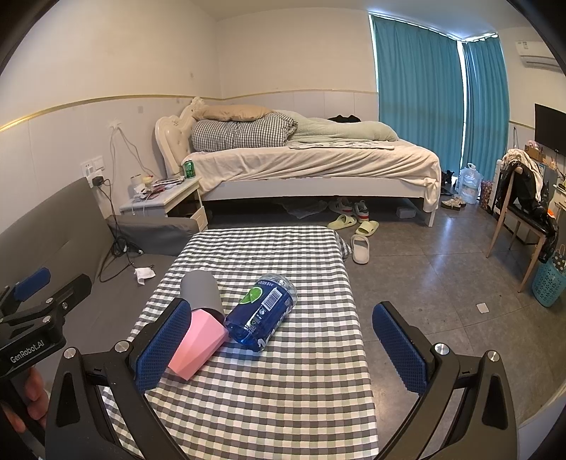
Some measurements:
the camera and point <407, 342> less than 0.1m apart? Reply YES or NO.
YES
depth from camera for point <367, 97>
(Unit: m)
2.31
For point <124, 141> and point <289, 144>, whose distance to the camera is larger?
point <289, 144>
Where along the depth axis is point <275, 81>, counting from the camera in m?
2.32
